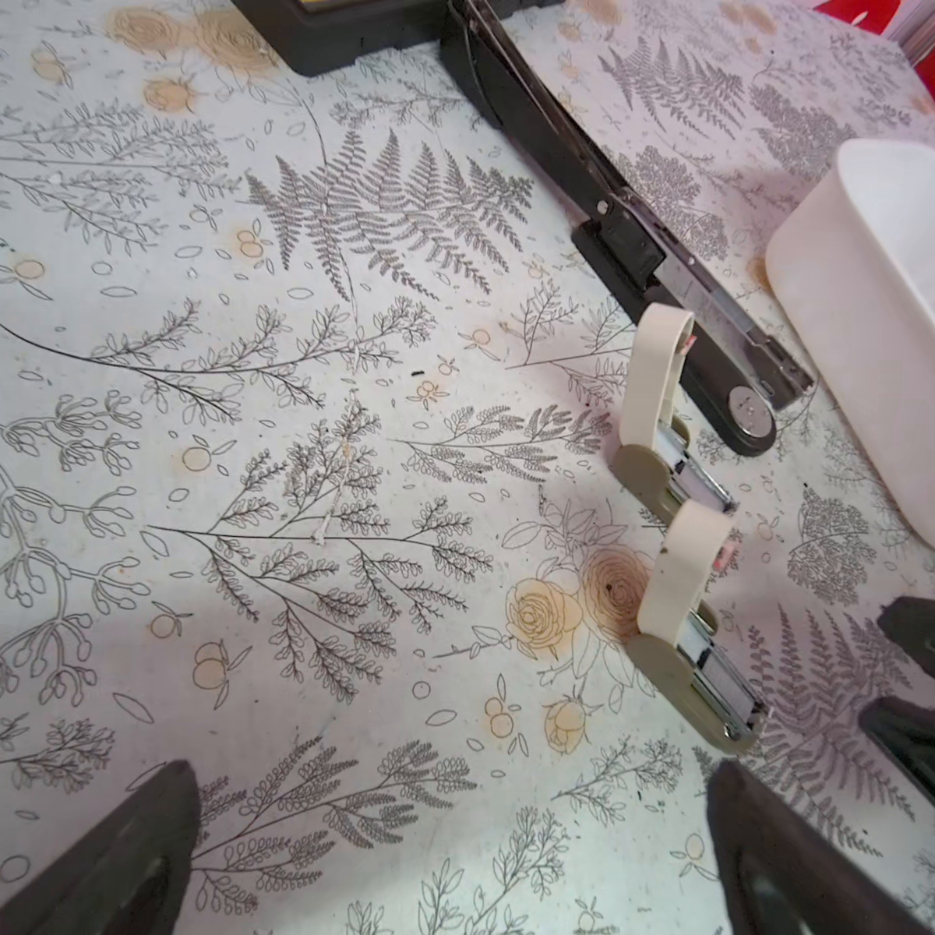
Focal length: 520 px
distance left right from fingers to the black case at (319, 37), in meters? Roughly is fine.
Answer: Left by 0.06 m.
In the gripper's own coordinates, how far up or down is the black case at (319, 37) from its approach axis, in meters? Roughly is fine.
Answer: Up by 0.16 m.
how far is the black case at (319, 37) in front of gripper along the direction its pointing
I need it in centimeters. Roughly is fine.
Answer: About 26 cm.
